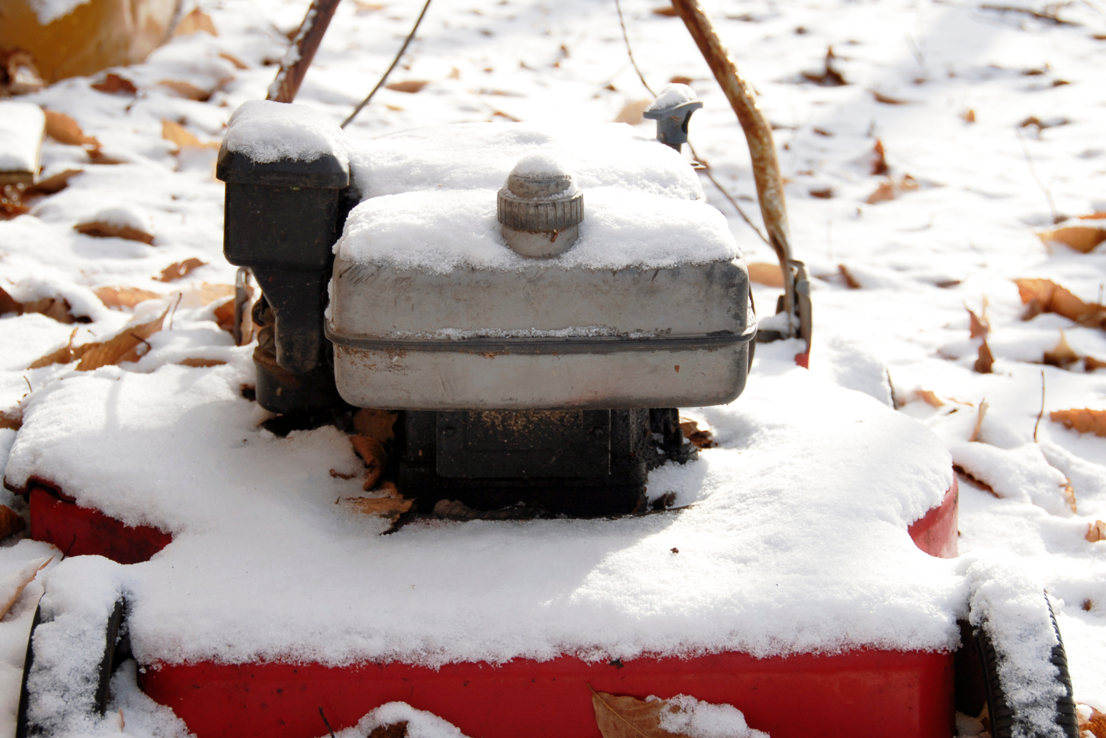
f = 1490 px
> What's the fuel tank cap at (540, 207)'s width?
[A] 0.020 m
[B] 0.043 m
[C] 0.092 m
[B] 0.043 m
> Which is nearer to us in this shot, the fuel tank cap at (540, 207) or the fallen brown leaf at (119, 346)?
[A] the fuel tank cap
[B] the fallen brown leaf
[A] the fuel tank cap
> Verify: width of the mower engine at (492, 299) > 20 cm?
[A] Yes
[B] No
[A] Yes
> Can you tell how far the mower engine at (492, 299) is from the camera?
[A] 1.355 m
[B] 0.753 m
[B] 0.753 m
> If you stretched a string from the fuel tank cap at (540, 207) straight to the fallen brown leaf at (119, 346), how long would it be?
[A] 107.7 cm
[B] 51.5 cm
[B] 51.5 cm
